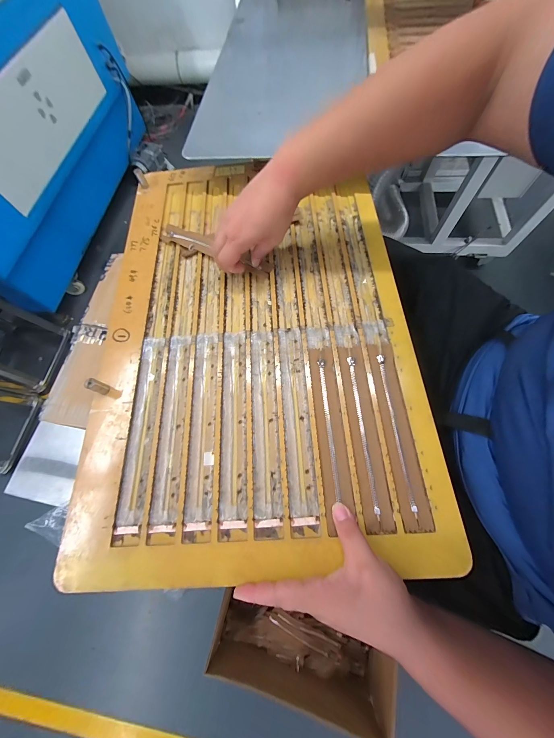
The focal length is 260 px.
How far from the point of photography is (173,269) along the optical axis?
1.431ft

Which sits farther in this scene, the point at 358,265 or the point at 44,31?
the point at 44,31

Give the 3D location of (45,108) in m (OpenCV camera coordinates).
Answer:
(-0.998, -1.122, 1.098)

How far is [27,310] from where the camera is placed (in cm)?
118.7

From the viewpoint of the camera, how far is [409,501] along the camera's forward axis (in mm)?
289

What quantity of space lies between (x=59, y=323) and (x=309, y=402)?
155.2 cm

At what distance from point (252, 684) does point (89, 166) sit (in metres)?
2.191

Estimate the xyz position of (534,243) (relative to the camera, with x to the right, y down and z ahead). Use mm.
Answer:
(1166, -569, 1157)

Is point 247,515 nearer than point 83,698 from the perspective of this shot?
Yes

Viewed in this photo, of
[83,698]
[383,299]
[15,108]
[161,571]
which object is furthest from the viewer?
[15,108]

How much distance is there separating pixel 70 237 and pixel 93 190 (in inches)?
13.50

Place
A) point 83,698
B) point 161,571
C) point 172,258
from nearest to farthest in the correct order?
point 161,571, point 172,258, point 83,698

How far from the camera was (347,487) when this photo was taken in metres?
0.297

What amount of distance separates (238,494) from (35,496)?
492 mm

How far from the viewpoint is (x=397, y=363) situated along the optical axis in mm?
348

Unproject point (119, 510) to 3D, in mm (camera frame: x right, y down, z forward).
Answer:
(-188, 170, 305)

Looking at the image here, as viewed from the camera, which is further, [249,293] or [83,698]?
[83,698]

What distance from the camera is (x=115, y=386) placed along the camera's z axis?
363mm

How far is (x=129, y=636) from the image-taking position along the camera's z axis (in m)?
1.060

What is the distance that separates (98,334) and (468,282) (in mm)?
630

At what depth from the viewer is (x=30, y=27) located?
101.3 cm

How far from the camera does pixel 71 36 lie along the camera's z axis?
45.93 inches

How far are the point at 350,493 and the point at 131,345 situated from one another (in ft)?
1.198
